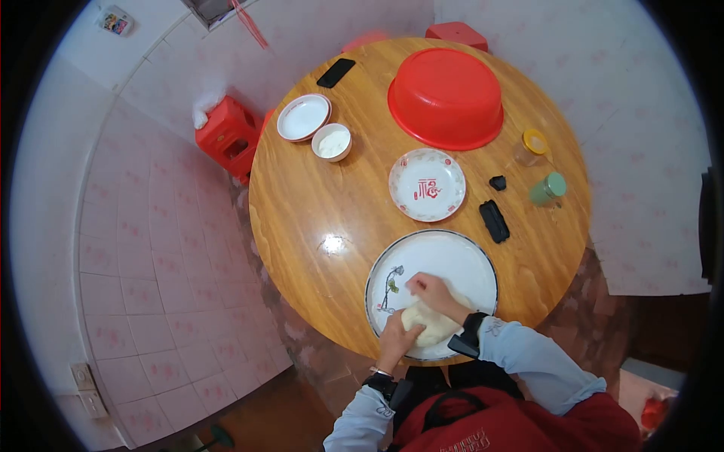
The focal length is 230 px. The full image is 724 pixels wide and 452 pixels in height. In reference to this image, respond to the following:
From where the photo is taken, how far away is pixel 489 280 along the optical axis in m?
0.52

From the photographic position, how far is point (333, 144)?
0.64 metres

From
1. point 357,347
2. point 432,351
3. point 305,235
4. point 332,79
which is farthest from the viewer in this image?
point 332,79

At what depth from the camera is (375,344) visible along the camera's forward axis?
572 millimetres

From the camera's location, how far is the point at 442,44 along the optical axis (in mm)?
730

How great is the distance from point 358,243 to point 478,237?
325 mm

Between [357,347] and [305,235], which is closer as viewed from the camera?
[357,347]

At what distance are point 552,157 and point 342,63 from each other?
867 mm

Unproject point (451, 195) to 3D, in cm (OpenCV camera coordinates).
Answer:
(23.4, -8.3, 59.1)

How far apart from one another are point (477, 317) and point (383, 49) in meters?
0.99

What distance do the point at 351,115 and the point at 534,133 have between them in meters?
0.59

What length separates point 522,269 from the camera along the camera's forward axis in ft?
1.75

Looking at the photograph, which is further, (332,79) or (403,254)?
(332,79)

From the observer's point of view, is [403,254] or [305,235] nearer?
[403,254]

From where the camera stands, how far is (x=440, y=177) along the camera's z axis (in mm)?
606

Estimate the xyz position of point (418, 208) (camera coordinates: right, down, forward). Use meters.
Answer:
(0.139, -0.047, 0.595)

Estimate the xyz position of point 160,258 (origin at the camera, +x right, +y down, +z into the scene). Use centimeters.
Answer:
(-97.9, 15.1, 78.4)

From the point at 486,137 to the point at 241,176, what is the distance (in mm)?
1693

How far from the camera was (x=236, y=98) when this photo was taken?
1.25 metres

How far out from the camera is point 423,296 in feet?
1.58

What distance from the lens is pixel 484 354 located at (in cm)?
35.2

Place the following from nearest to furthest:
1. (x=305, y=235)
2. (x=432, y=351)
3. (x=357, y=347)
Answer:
(x=432, y=351)
(x=357, y=347)
(x=305, y=235)

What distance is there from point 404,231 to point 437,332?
0.27 meters
